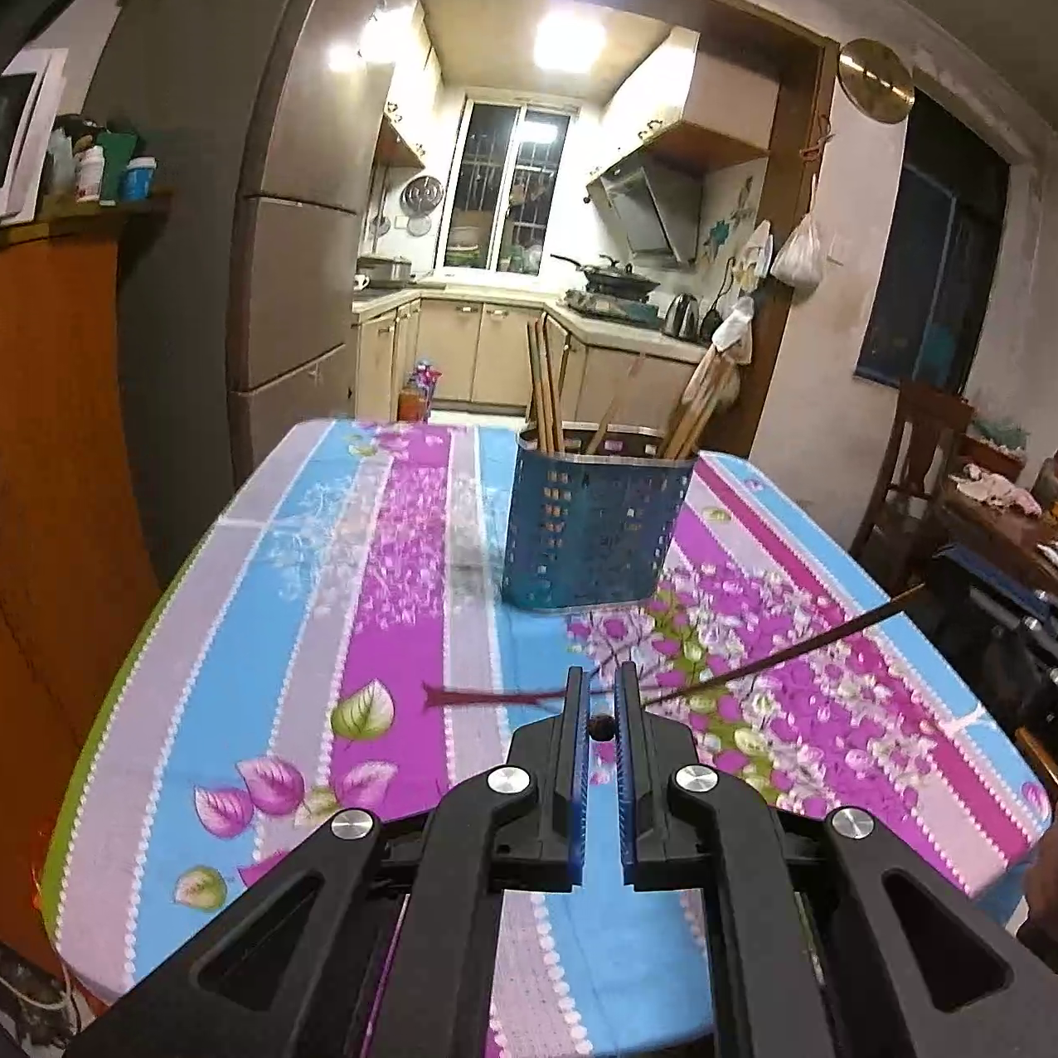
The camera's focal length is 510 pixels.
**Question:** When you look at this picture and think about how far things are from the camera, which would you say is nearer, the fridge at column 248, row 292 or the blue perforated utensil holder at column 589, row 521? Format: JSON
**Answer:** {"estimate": "blue perforated utensil holder"}

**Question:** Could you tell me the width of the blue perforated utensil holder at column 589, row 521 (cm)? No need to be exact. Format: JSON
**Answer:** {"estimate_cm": 14}

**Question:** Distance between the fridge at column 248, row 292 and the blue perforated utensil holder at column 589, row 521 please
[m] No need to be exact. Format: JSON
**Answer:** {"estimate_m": 0.75}

